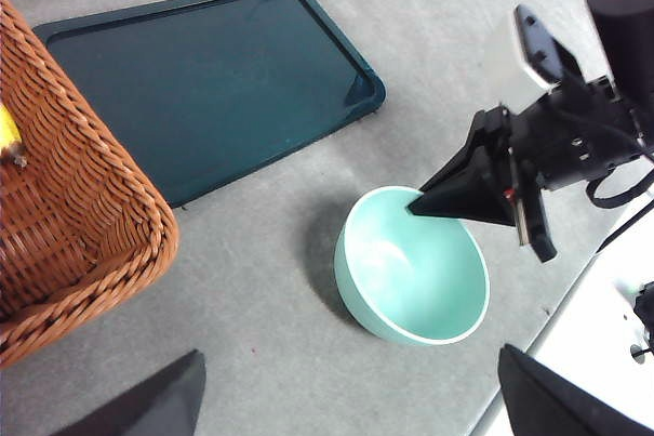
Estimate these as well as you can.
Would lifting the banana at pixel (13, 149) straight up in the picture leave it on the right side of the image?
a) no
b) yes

a

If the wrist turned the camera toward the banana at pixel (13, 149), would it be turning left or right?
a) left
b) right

a

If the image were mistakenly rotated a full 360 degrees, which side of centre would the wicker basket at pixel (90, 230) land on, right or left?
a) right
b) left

b

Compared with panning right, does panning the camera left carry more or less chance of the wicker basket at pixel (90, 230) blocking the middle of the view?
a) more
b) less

a

